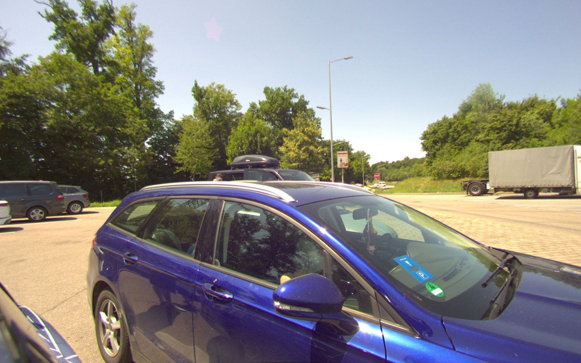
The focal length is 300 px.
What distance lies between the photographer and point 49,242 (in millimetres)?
8067

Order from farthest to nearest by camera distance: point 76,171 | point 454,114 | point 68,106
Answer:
point 454,114 > point 68,106 > point 76,171

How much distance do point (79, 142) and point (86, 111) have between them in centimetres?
301

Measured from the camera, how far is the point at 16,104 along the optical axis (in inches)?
851

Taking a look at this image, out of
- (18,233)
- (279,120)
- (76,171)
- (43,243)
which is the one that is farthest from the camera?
(279,120)

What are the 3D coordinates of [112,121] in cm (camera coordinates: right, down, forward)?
(-1578, -518, 2744)

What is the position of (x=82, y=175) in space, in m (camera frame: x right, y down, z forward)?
(-18.22, -0.43, 26.98)

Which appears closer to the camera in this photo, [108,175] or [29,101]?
[29,101]

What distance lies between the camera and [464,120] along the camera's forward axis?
4802 centimetres

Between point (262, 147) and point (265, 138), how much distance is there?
112cm

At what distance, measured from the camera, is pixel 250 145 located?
3475 centimetres

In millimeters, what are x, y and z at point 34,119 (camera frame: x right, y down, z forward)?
(-21775, -5118, 26151)

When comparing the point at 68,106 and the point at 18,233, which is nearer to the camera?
the point at 18,233

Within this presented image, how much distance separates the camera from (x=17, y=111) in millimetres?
22271

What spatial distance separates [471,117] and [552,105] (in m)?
9.49

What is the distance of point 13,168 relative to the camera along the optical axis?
21044mm

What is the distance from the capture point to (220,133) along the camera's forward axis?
46210mm

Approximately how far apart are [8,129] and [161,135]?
18.2 m

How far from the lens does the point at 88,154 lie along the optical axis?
24.7m

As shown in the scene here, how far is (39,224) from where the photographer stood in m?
12.4

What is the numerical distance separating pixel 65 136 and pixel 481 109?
49.9 meters

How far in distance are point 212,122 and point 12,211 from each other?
3422 cm

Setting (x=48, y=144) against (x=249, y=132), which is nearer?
(x=48, y=144)
